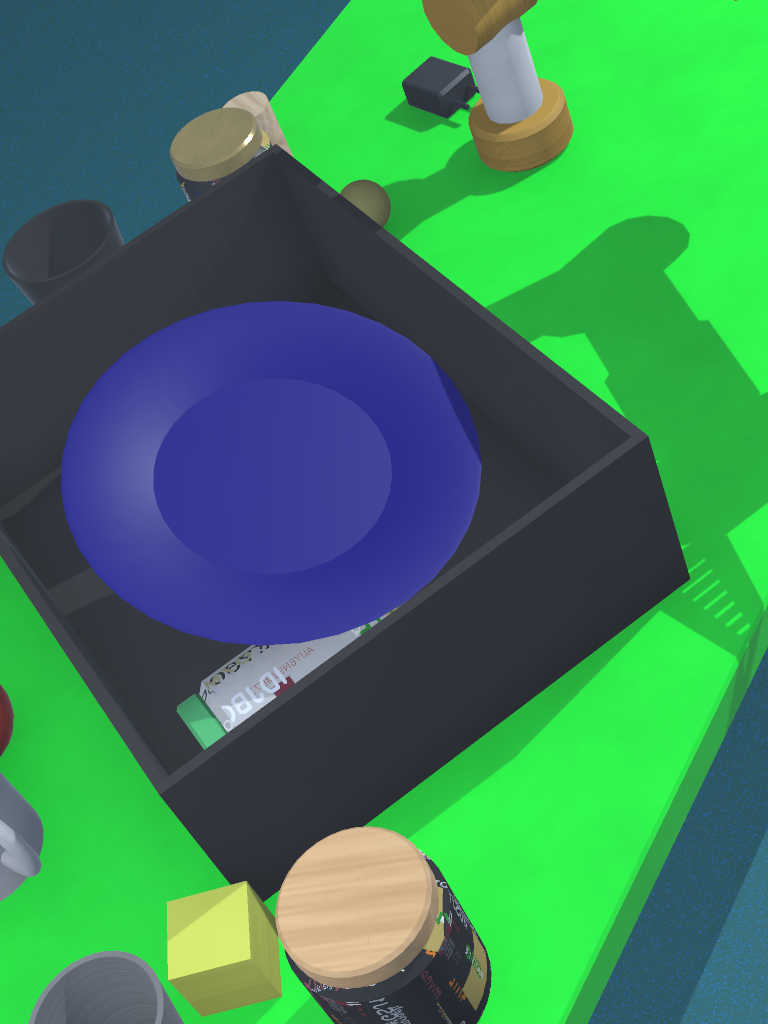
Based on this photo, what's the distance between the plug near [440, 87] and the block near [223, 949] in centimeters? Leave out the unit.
71.1
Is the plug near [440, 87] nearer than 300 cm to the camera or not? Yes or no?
Yes.
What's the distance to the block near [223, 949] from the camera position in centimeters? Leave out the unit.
81.6
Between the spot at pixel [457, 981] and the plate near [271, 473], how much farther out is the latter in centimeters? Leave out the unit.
17.0
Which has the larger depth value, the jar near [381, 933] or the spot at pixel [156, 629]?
spot at pixel [156, 629]
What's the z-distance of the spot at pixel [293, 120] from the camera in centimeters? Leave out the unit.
134.4
